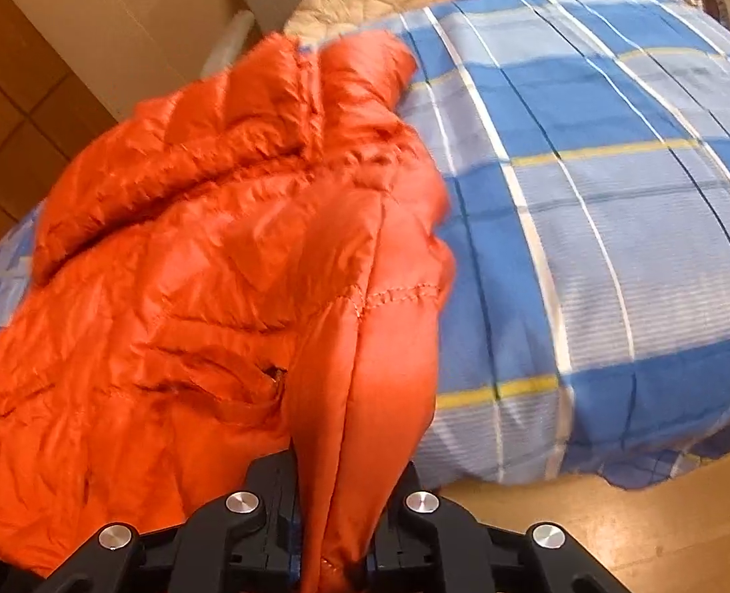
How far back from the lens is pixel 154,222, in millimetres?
300 mm
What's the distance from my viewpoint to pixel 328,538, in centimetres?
7.4 cm
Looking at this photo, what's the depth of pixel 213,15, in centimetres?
118.2 cm
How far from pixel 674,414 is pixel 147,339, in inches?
11.5 in
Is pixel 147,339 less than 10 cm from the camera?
no
